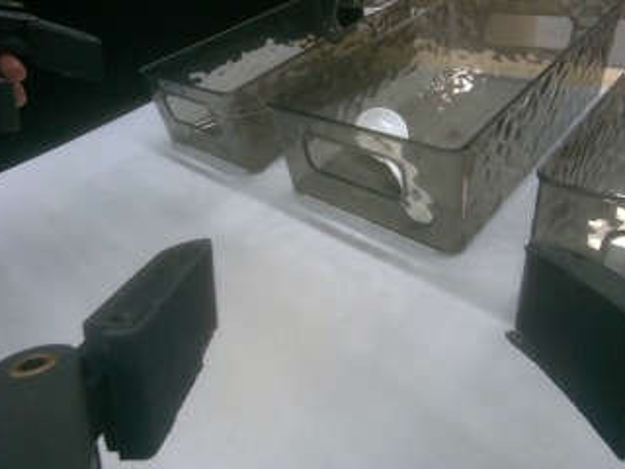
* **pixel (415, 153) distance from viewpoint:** 22.8 centimeters.
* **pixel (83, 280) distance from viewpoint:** 31.6 centimeters.
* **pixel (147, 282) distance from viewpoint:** 7.5 centimeters.
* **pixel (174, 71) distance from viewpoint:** 43.9 centimeters.
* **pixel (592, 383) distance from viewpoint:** 7.3 centimeters.
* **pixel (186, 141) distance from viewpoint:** 43.6 centimeters.
